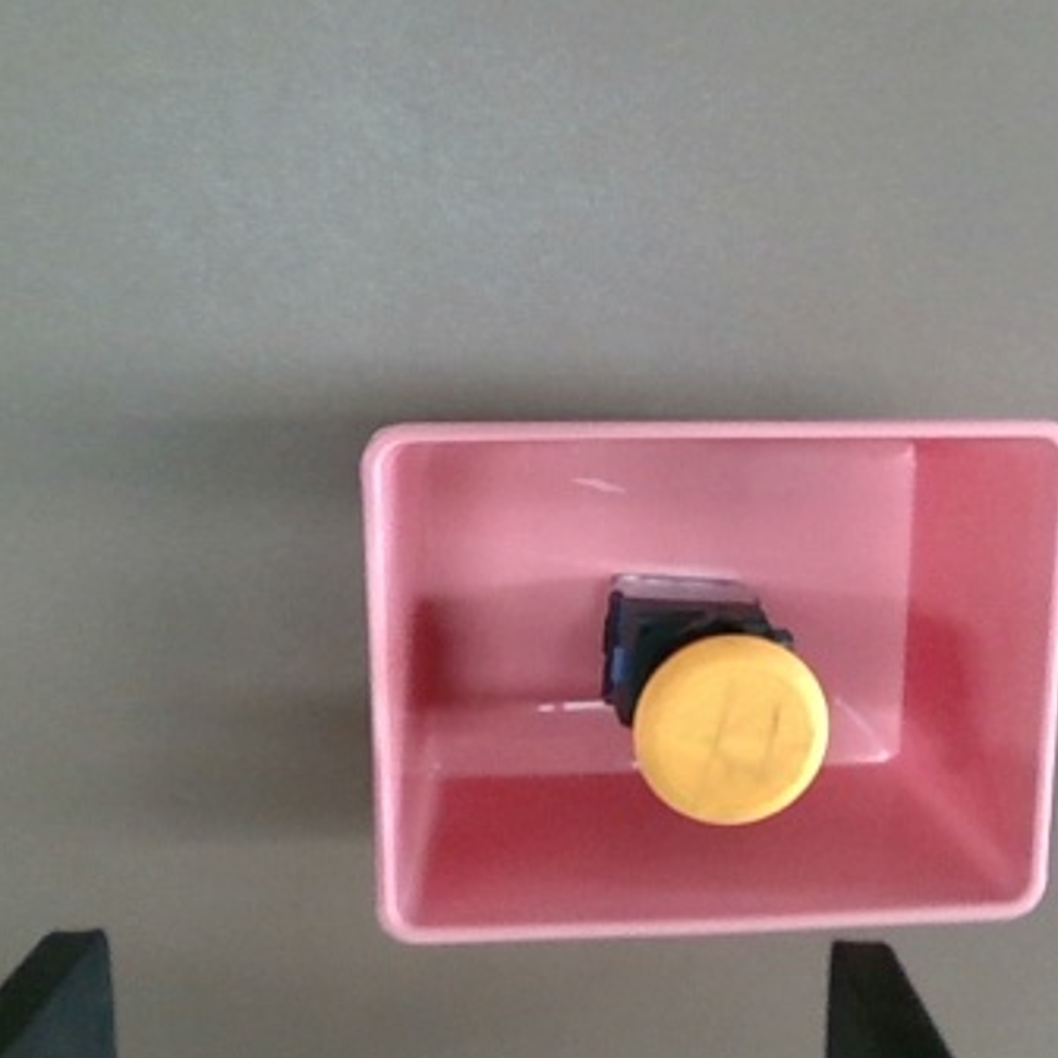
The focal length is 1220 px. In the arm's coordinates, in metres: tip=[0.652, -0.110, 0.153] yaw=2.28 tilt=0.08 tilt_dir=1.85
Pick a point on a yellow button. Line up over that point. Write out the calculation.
Yellow button: at (732, 713)
Going straight down, the gripper lands at: (470, 670)
Offset right in the picture ~ 0.050 m
Offset up in the picture ~ 0.012 m (measured in the arm's xy plane; from this camera angle, the point appears below the landing spot)
Picture right, in the arm's axes = (cos(yaw), sin(yaw)) = (cos(2.28), sin(2.28)) = (-0.651, 0.759)
Picture up, in the arm's axes = (-sin(yaw), cos(yaw)) = (-0.759, -0.651)
Move = offset right * picture right + offset up * picture up = 0.050 * (-0.651, 0.759) + 0.012 * (-0.759, -0.651) = (-0.042, 0.030) m
Target = tip + move = (0.652, -0.110) + (-0.042, 0.030) = (0.610, -0.080) m
Distance to move = sqrt((-0.042)**2 + 0.030**2) = 0.052 m
Lined up before moving (within 0.02 m)? 0.052 >= 0.02, so no
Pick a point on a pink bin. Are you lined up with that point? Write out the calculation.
Pink bin: at (908, 546)
Going straight down, the gripper lands at: (470, 670)
Offset right in the picture ~ 0.115 m
Offset up in the picture ~ 0.030 m
Picture right, in the arm's axes = (cos(yaw), sin(yaw)) = (cos(2.28), sin(2.28)) = (-0.651, 0.759)
Picture up, in the arm's axes = (-sin(yaw), cos(yaw)) = (-0.759, -0.651)
Move = offset right * picture right + offset up * picture up = 0.115 * (-0.651, 0.759) + 0.030 * (-0.759, -0.651) = (-0.098, 0.068) m
Target = tip + move = (0.652, -0.110) + (-0.098, 0.068) = (0.554, -0.042) m
Distance to move = sqrt((-0.098)**2 + 0.068**2) = 0.119 m
Lined up (within 0.02 m)? 0.119 >= 0.02, so no
